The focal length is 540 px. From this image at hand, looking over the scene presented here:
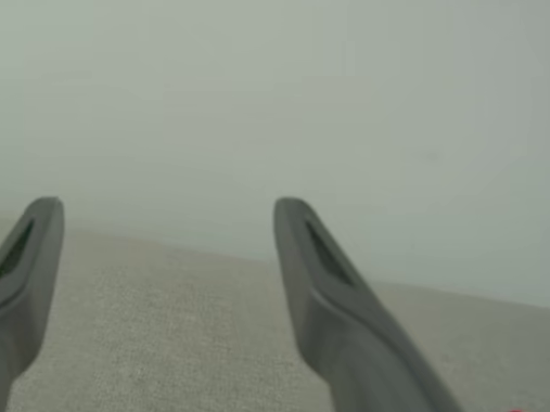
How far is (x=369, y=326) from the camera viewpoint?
0.267 ft

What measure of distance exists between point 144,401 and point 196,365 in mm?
44

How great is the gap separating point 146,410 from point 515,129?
1.570 ft

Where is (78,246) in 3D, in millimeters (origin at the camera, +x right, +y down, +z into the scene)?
(-170, 36, 440)

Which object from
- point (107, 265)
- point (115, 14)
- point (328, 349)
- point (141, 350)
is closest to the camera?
point (328, 349)

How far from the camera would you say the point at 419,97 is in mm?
585

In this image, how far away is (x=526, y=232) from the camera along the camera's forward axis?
0.639m

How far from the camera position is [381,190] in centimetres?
62.7

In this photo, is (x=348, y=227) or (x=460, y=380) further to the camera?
(x=348, y=227)

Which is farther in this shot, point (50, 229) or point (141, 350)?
point (141, 350)

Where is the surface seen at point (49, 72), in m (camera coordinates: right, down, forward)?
(-0.265, -0.160, 0.584)

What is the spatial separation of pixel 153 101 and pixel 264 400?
389 millimetres

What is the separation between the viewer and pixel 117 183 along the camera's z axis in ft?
2.087

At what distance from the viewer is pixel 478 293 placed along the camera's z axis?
67.0 cm

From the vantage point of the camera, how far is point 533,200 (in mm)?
624

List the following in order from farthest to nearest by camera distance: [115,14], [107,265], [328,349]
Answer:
[115,14] → [107,265] → [328,349]

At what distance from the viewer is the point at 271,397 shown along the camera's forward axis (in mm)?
317

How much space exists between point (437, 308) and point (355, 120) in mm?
227

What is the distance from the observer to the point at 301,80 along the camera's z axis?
1.908 ft

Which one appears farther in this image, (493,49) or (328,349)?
(493,49)

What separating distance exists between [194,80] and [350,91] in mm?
168

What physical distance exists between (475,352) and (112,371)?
9.96 inches

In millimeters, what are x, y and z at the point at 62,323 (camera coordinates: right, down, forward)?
(-141, 79, 335)
